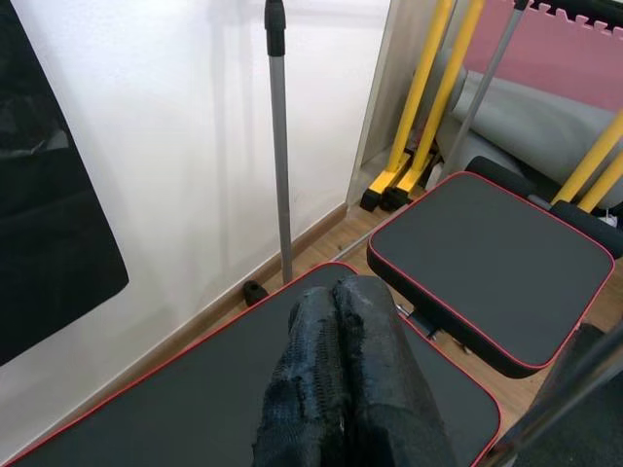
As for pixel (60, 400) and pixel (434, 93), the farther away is pixel (434, 93).
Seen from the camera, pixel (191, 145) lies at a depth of 24.2 in.
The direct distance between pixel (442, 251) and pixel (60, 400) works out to 27.1 in.
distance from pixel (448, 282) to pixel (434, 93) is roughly 32.5 in
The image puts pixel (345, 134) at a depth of 38.1 in.
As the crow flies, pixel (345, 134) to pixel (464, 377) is 26.4 in.
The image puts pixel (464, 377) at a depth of 17.4 in.
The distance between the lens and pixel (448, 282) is 21.0 in.
